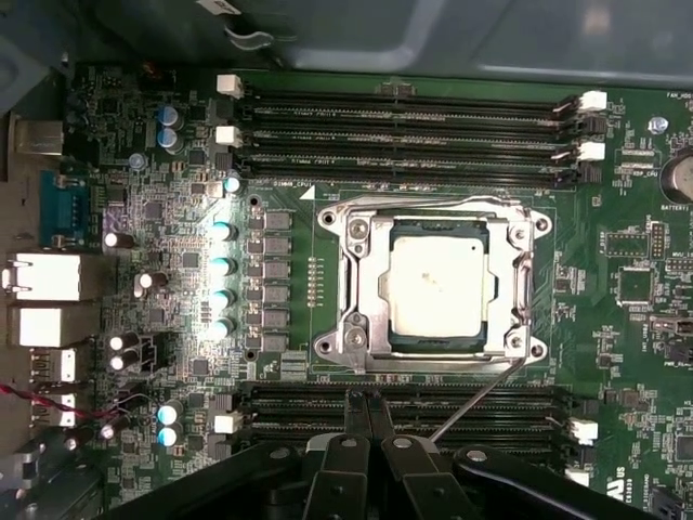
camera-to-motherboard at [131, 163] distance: 18.3 cm
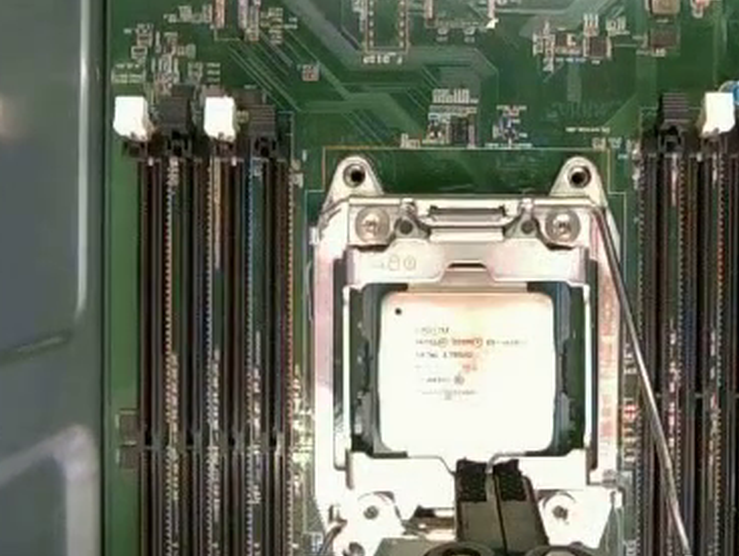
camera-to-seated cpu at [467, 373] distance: 19.5 cm
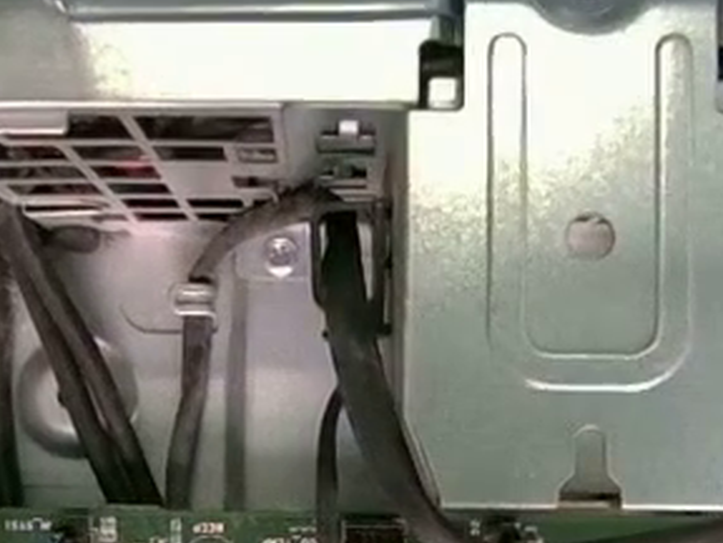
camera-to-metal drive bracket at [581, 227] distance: 13.6 cm
